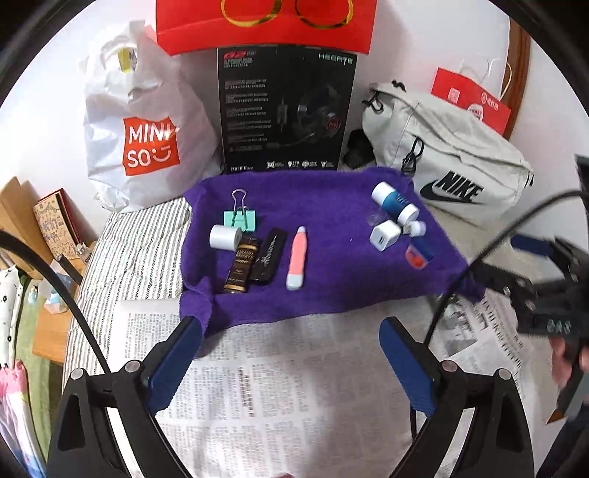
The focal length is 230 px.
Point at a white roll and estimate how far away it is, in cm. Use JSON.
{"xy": [224, 237], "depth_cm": 24.8}
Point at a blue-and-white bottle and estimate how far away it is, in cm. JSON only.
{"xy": [394, 200], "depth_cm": 30.4}
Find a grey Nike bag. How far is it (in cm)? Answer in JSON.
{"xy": [453, 162], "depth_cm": 28.8}
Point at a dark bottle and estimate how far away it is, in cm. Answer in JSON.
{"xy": [241, 270], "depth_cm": 23.9}
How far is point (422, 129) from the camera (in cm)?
28.5
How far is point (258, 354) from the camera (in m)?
0.197
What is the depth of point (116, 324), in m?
0.191
